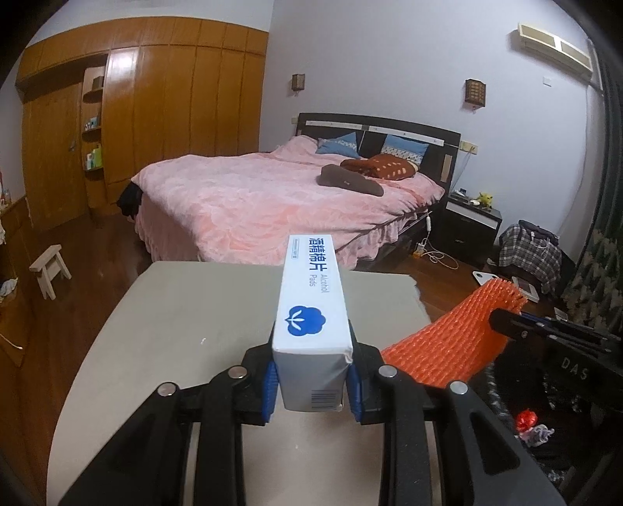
table visible? Reply YES or NO. -> YES
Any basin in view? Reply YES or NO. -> NO
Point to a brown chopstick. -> No brown chopstick visible
